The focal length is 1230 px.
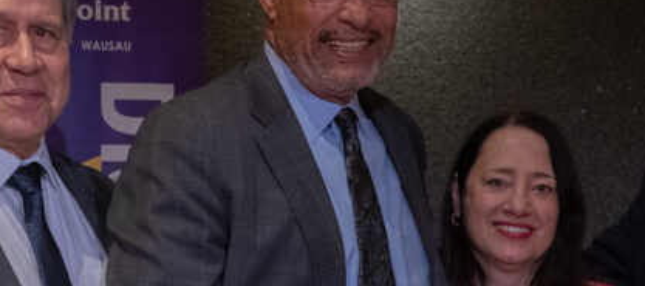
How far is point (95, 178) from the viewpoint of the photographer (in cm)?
262

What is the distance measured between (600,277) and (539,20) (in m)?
2.23

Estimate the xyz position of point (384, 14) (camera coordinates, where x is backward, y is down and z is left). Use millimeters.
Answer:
(-2463, -252, -120)

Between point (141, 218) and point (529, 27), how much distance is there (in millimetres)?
3428

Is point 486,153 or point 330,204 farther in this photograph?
point 486,153

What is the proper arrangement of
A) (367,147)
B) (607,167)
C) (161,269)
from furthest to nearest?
1. (607,167)
2. (367,147)
3. (161,269)

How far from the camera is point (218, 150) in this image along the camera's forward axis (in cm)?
220

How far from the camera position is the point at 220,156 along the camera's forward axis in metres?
2.19

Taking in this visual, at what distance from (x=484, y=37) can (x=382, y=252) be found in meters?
3.11

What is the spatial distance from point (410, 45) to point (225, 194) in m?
3.26

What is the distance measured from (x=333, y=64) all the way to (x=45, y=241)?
2.12 ft

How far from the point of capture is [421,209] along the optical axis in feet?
8.23

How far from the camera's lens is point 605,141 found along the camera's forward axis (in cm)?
528

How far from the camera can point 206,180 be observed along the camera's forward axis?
2170 mm

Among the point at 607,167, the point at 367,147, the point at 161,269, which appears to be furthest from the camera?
the point at 607,167

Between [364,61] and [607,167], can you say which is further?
[607,167]

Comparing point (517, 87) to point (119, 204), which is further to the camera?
point (517, 87)

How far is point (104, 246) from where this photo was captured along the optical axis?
247 cm

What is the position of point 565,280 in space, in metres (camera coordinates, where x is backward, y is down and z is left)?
(-2.69, 0.30, -0.52)

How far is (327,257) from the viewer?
222cm

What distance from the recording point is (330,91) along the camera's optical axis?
2401 mm

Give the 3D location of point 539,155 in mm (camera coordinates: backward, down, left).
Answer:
(-2729, 29, -468)

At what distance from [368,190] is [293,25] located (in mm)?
356
